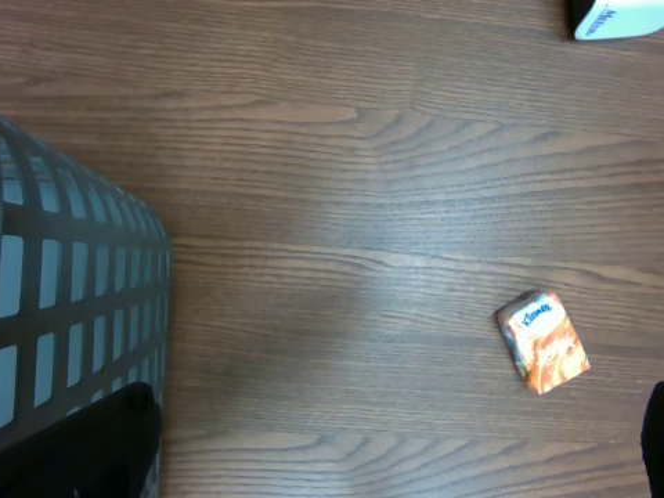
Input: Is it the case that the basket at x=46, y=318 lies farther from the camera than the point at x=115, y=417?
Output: yes
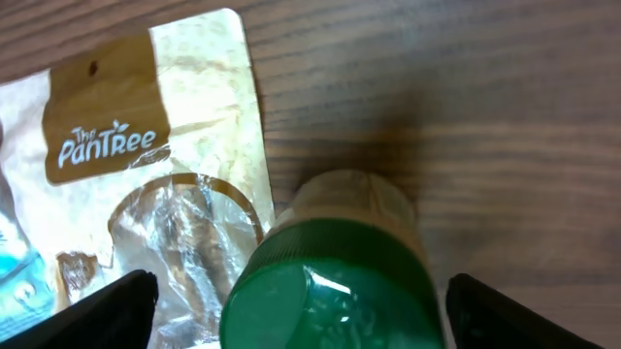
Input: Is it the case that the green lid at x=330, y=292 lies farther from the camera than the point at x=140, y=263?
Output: no
